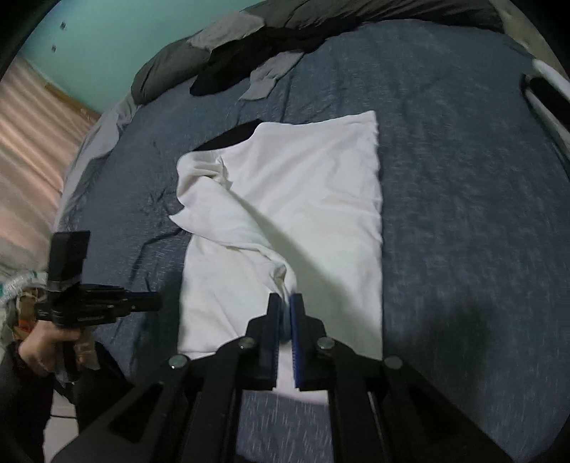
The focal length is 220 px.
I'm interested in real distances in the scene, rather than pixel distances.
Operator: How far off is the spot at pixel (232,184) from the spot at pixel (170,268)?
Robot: Around 16.7 cm
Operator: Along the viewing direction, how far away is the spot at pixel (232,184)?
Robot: Around 29.7 cm
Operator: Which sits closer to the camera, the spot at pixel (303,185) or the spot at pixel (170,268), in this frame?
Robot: The spot at pixel (303,185)
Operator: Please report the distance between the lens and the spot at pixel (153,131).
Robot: Around 62.2 cm
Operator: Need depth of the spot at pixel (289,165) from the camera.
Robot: Around 27.5 cm
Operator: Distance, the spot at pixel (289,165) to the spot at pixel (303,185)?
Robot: Around 4.0 cm
